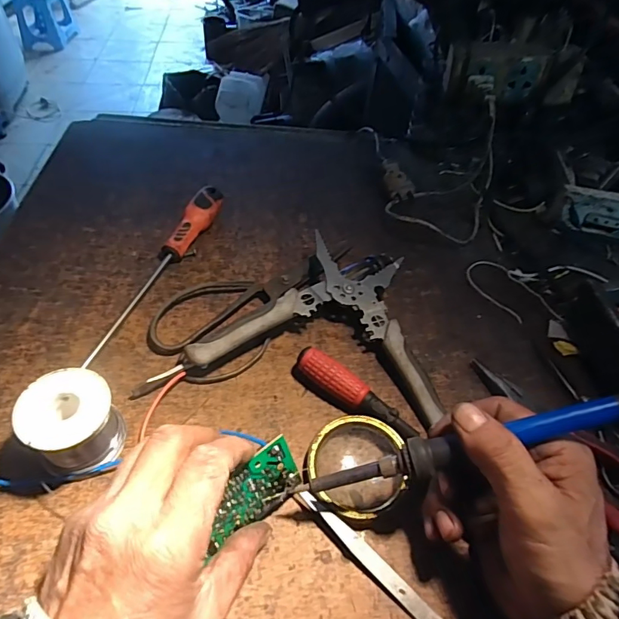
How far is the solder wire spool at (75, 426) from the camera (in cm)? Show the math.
Edges: (11, 421), (124, 421)
Physical span across the view ≈ 7.2 cm
Apparent span = 124 − 11 = 113 px
Focal length ≈ 460 px
Distance from the camera = focal length × physical span ÷ apparent span = 460 × 7.2 ÷ 113 = 29.3 cm
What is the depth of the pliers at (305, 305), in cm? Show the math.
Edges: (185, 349), (443, 415)
Physical span across the view ≈ 22.3 cm
Apparent span = √((443 − 185)² + (415 − 349)²) = 266 px
Distance from the camera = focal length × physical span ÷ apparent span = 460 × 22.3 ÷ 266 = 38.6 cm
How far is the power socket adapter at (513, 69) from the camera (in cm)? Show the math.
Edges: (446, 67), (579, 77)
Physical span across the view ≈ 14.2 cm
Apparent span = √((579 − 446)² + (77 − 67)²) = 133 px
Distance from the camera = focal length × physical span ÷ apparent span = 460 × 14.2 ÷ 133 = 49.1 cm
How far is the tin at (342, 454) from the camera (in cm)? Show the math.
Edges: (356, 415), (356, 524)
Physical span across the view ≈ 7.4 cm
Apparent span = 524 − 415 = 109 px
Distance from the camera = focal length × physical span ÷ apparent span = 460 × 7.4 ÷ 109 = 31.2 cm
